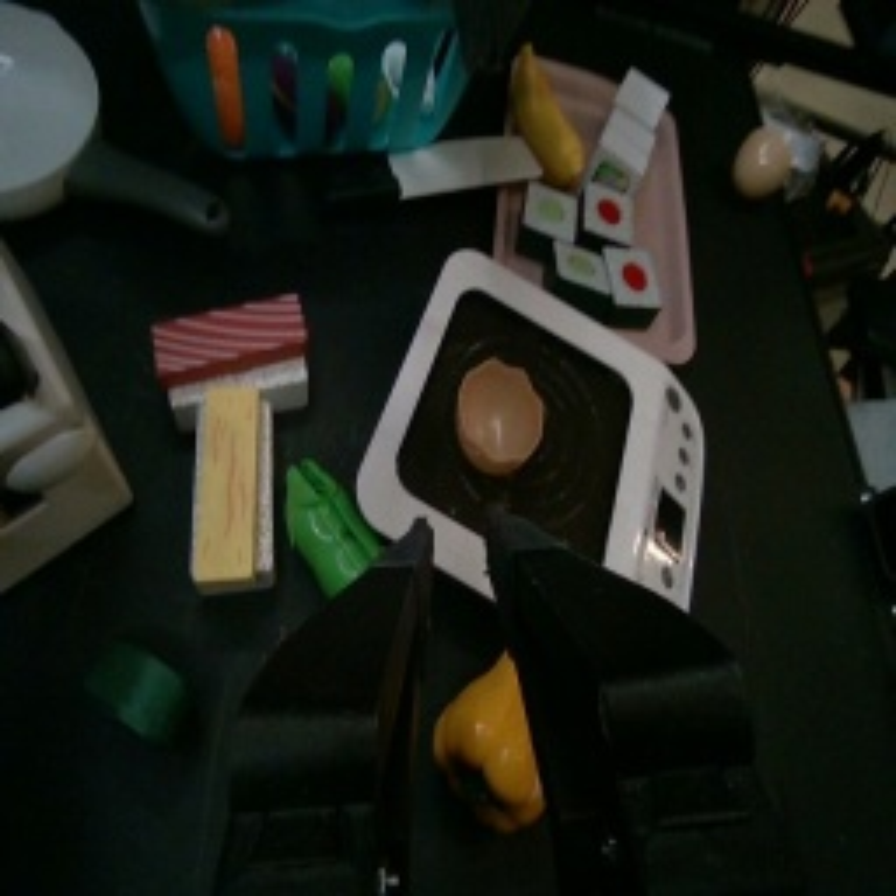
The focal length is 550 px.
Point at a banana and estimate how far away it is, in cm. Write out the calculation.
Location: (540, 117)
Edges: (514, 65), (572, 181)
Size in pixels = √((572 - 514)² + (181 - 65)²) = 130 px
Actual size ≈ 9.2 cm
Depth = focal length × actual size / size in pixels = 550 × 9.2 / 130 = 38.9 cm
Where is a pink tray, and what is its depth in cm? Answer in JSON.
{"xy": [673, 285], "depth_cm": 40.0}
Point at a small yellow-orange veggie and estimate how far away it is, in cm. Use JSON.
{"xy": [484, 740], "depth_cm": 22.0}
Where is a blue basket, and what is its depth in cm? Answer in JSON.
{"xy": [316, 82], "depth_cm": 32.0}
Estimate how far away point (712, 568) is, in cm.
32.7
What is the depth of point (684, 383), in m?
0.375
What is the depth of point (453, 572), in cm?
26.0
